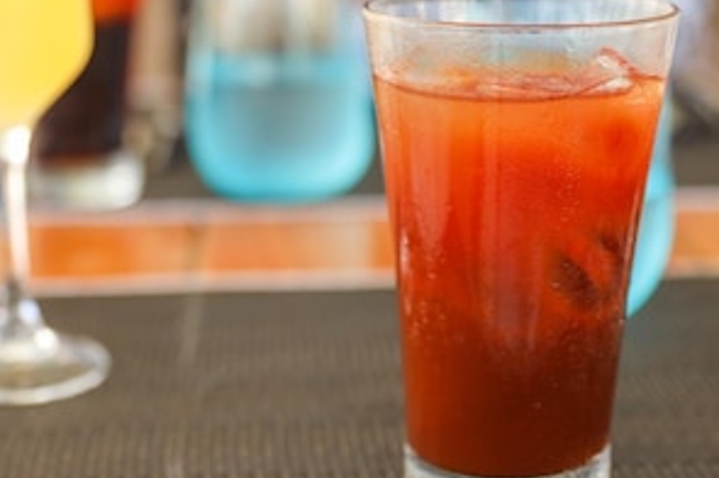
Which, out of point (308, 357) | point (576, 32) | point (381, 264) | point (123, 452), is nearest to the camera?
point (576, 32)

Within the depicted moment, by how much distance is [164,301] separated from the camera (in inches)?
32.2

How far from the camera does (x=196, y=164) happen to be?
112 cm

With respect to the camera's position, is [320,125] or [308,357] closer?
[308,357]

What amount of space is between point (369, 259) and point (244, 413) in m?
0.26

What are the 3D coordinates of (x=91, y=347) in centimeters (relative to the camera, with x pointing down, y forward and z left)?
(6, 74, 14)

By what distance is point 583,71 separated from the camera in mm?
508

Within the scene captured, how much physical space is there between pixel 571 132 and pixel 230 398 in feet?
0.80

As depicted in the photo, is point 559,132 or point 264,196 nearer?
point 559,132

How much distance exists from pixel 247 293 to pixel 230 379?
0.14 metres

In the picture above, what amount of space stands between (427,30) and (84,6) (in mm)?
326

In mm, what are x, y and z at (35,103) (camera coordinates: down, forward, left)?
(-75, 768, 180)

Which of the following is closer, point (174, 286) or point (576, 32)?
point (576, 32)

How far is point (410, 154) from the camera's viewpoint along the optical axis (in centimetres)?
53

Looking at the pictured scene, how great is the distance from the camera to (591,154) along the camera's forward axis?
20.5 inches

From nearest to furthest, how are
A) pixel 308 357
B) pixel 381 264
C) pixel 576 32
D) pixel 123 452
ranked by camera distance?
pixel 576 32
pixel 123 452
pixel 308 357
pixel 381 264

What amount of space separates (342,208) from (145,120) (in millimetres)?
313

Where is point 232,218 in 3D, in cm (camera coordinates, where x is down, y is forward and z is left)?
(-1, 99, 9)

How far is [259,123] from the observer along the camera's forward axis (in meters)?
1.01

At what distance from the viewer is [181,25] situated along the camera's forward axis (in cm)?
232

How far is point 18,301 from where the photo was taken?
735mm

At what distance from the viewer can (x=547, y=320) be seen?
0.53 metres

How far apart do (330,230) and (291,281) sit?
12 cm
